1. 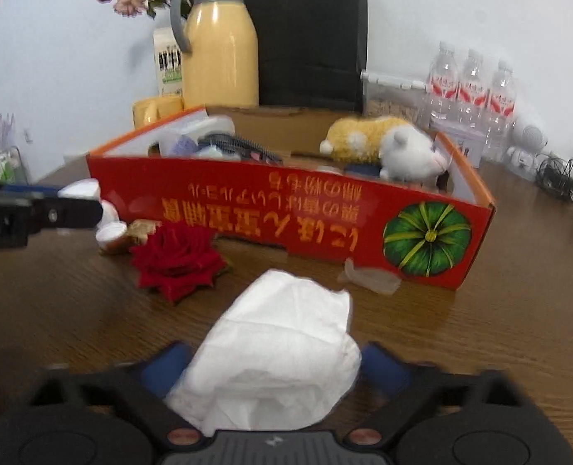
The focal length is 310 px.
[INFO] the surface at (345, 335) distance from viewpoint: 13.8 cm
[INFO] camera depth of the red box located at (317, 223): 20.4 cm
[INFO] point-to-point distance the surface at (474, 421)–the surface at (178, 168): 21.8 cm
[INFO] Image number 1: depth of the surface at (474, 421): 4.9 cm
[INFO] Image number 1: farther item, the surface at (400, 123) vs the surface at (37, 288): the surface at (400, 123)
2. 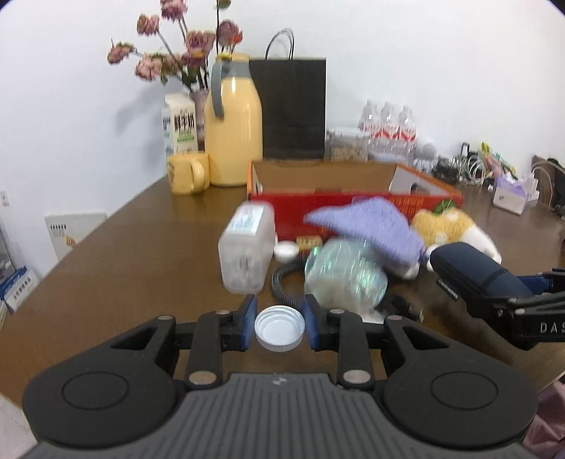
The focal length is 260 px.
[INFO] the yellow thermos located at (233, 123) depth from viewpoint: 53.2 cm
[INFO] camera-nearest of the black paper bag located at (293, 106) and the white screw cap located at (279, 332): the white screw cap
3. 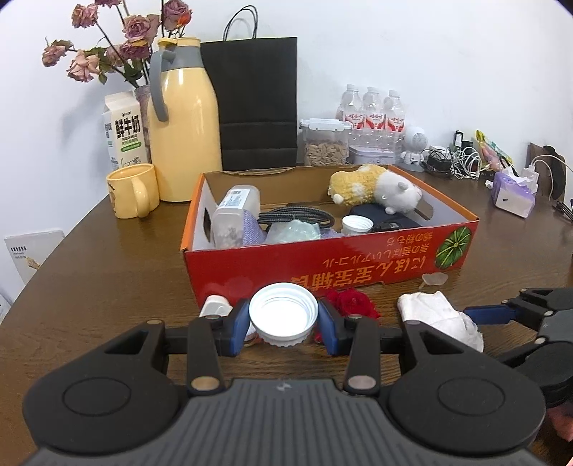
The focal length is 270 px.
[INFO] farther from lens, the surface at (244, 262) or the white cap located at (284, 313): the surface at (244, 262)
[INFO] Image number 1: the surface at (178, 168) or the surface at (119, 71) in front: the surface at (178, 168)
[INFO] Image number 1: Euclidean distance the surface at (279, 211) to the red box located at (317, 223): 2.6 cm
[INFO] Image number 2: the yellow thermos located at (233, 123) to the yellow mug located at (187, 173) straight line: 14.6 cm
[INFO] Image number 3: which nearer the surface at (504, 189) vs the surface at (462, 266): the surface at (462, 266)
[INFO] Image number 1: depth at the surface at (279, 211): 20.7 cm
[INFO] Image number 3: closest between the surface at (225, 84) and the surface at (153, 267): the surface at (153, 267)
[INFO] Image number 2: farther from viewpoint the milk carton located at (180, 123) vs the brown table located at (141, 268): the milk carton
